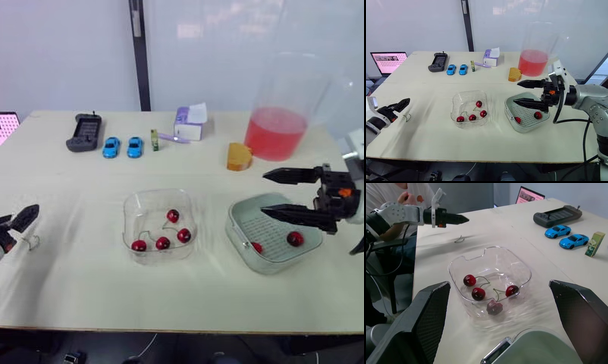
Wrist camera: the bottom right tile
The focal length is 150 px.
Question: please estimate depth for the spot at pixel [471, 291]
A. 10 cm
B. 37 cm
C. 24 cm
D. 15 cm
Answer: B

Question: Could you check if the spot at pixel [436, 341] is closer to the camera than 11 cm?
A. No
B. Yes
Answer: B

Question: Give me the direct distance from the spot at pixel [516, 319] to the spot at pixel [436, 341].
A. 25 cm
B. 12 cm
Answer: A

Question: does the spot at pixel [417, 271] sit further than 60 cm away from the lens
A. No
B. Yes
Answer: A

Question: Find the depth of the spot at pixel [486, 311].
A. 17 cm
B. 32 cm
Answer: B

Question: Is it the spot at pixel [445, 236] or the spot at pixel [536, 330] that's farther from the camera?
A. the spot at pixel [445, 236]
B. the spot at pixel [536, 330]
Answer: A

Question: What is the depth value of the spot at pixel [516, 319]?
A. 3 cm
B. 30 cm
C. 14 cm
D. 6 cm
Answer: B

